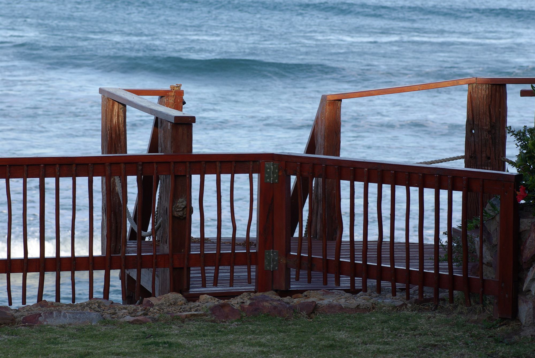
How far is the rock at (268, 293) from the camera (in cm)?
928.1
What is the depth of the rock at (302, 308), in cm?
834.4
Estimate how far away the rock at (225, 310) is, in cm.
815.6
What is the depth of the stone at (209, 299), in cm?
912.5
